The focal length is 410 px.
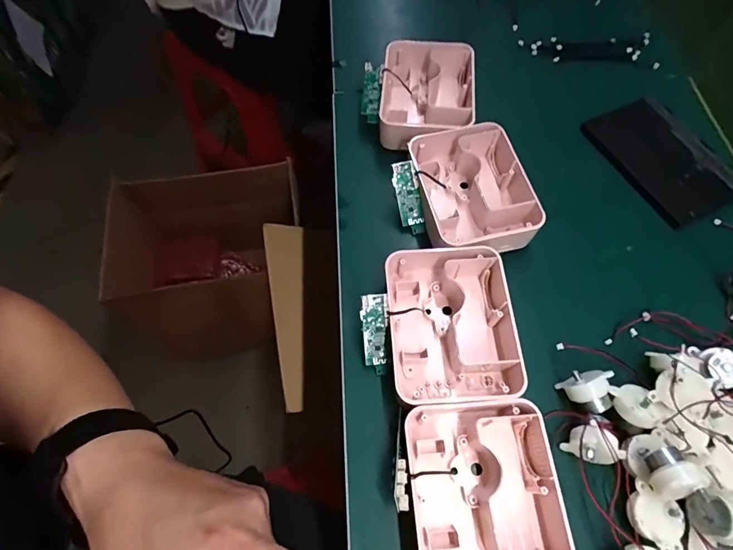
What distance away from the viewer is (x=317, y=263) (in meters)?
0.848

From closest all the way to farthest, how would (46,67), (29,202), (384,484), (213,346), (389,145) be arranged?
1. (384,484)
2. (389,145)
3. (213,346)
4. (46,67)
5. (29,202)

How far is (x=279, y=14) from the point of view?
76.8 centimetres

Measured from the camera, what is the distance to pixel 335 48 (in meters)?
0.511

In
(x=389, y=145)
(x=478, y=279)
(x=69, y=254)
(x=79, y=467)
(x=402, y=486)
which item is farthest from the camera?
(x=69, y=254)

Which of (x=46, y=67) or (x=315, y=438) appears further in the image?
(x=46, y=67)

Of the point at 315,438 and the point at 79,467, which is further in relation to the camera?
the point at 315,438

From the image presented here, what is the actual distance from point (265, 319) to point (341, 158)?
517mm

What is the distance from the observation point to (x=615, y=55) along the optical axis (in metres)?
0.510

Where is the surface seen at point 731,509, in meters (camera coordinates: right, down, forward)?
(0.229, 0.147, 0.257)

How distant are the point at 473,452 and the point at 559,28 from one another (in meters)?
0.525

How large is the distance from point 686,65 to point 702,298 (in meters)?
0.322

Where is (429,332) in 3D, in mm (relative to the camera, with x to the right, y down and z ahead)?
(55, 50, 359)

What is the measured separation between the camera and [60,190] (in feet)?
4.584

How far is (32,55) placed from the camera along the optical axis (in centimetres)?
119.8

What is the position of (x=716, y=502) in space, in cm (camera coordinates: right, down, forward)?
(22.3, 14.5, 26.1)

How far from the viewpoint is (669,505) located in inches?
10.94

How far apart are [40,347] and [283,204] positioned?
2.487 ft

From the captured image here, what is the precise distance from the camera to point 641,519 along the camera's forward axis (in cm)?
27.9

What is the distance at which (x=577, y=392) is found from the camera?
1.038 ft

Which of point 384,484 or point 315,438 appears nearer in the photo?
point 384,484

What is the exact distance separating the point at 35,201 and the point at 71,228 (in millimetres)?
132

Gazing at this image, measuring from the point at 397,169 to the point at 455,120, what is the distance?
9.6 centimetres
